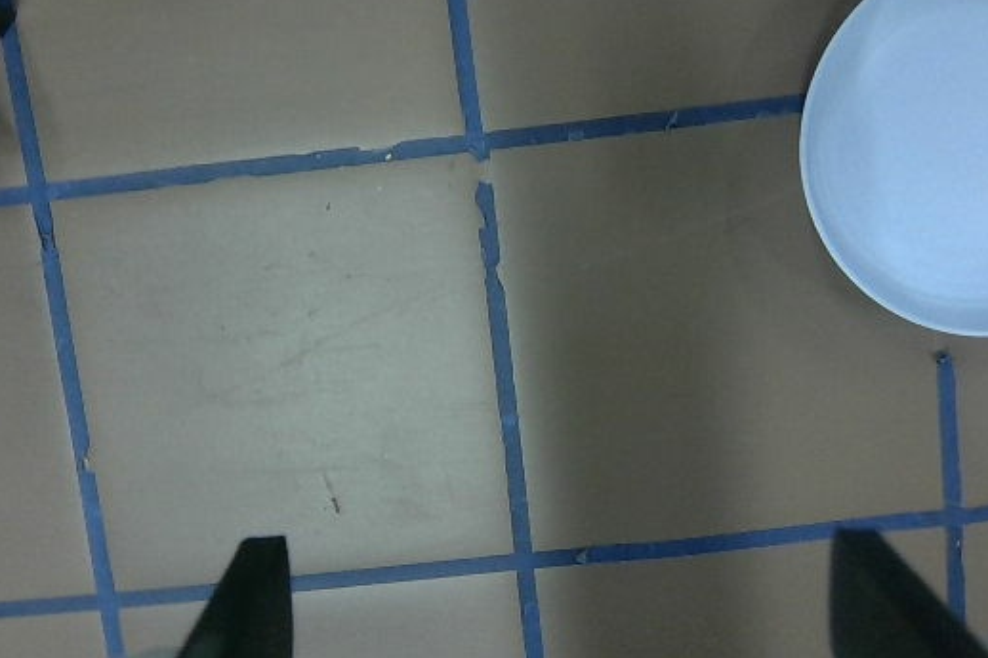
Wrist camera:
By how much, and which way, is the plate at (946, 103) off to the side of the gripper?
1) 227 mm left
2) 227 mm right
2
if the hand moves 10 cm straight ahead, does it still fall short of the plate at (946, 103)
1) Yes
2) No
1
